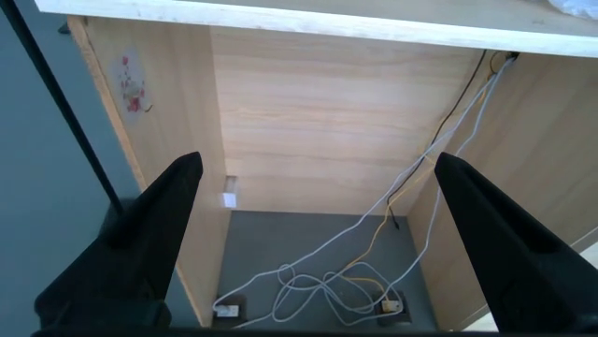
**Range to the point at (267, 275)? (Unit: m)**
1.086

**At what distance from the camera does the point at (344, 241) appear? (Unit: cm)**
118.9

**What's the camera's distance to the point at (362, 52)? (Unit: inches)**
31.2

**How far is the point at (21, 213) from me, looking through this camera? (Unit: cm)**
107.8

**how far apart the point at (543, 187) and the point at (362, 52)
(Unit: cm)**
51.3

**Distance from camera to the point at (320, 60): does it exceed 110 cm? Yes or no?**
no

